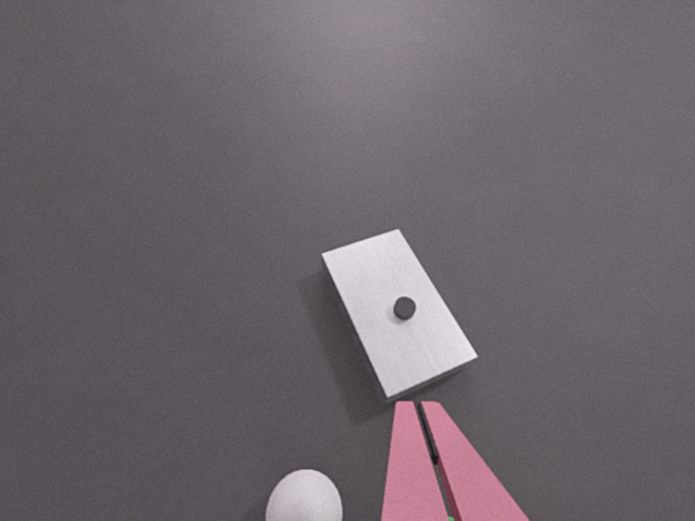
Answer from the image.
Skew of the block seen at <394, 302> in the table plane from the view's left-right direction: 67 degrees
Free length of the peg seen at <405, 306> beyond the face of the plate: 0.006 metres
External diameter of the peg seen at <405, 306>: 0.015 metres
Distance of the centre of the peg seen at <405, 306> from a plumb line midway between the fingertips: 0.079 metres
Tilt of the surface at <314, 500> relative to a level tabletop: 24 degrees
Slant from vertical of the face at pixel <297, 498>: 67 degrees
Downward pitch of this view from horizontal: 57 degrees
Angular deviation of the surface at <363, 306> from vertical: 90 degrees
